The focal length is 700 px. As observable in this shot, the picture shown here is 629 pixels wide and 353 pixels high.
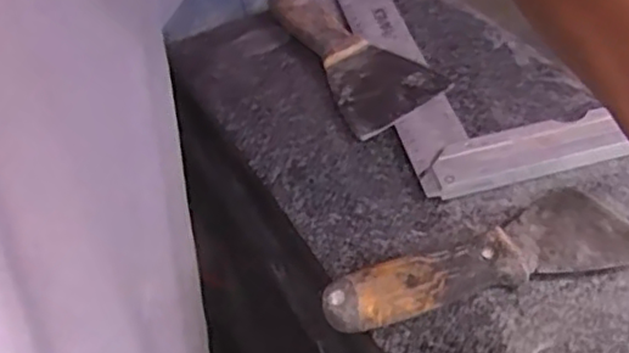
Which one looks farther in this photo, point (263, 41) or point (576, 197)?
point (263, 41)

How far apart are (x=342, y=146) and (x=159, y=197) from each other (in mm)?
197

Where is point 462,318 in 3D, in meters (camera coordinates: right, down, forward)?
(0.076, 0.072, 0.349)

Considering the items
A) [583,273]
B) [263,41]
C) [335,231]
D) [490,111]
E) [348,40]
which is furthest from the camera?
[263,41]

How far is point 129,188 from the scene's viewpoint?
25.3 cm

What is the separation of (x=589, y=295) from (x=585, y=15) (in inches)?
6.24

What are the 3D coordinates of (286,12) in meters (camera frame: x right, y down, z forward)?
(-0.021, -0.125, 0.540)

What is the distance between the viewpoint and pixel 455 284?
0.35 meters

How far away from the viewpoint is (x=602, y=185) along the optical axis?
0.40m

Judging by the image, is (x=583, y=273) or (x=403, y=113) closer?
(x=583, y=273)

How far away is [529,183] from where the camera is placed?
407mm

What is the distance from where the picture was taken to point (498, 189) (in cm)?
40.4

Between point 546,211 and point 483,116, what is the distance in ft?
0.32

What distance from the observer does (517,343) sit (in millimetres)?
333

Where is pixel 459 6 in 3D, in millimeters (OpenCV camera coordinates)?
(115, -135, 556)

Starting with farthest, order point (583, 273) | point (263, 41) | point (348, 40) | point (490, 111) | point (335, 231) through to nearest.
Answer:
point (263, 41) → point (348, 40) → point (490, 111) → point (335, 231) → point (583, 273)

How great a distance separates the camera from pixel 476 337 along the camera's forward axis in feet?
1.11

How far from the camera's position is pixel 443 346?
338 mm

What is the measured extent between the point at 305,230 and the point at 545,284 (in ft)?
0.45

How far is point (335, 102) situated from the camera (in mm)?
479

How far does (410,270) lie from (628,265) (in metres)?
0.12

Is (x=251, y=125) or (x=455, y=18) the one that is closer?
(x=251, y=125)

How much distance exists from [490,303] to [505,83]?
0.611ft
